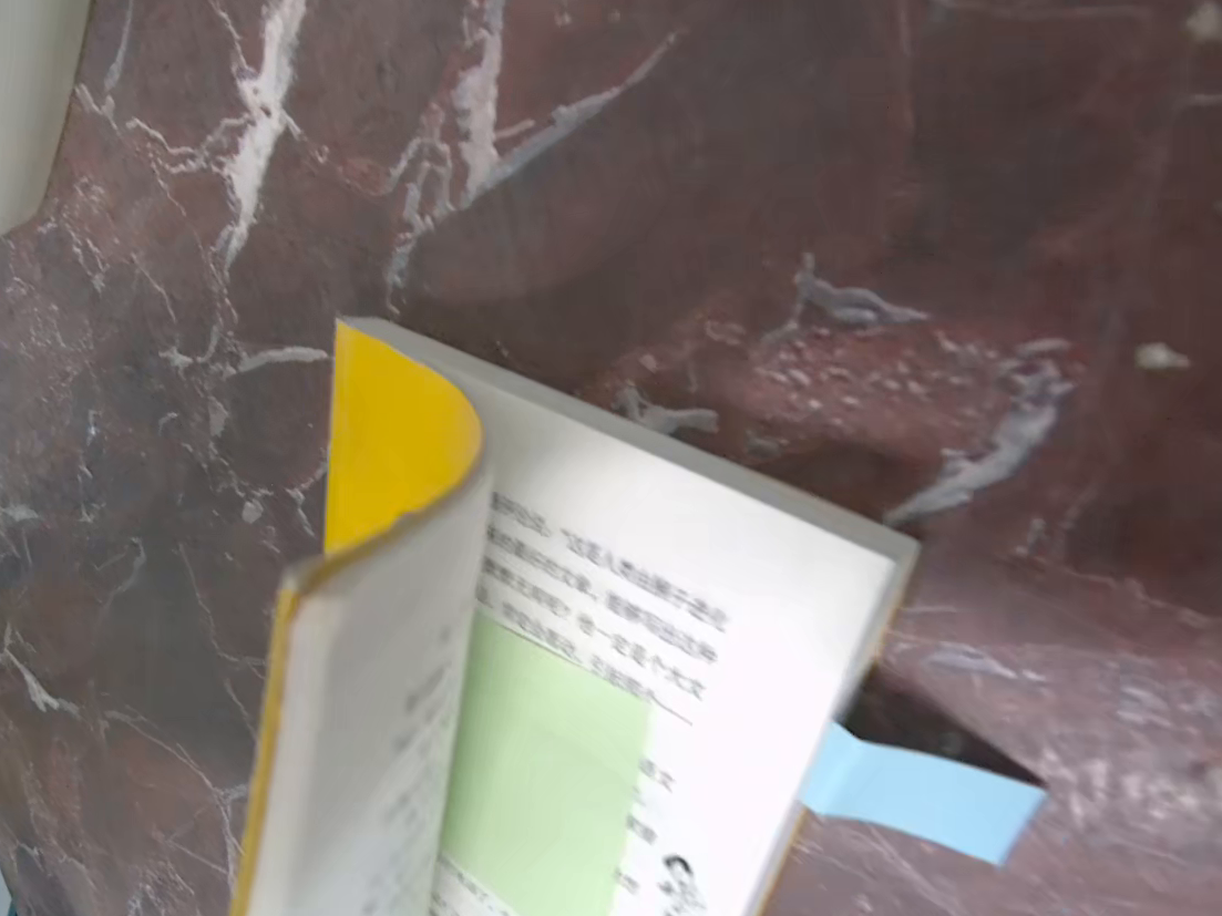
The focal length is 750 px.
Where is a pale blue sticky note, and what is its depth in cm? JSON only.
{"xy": [938, 799], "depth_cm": 14.7}
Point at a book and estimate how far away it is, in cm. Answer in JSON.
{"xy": [577, 628], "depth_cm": 16.7}
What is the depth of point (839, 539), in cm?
13.7
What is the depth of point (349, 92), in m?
0.186
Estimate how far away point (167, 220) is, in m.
0.242
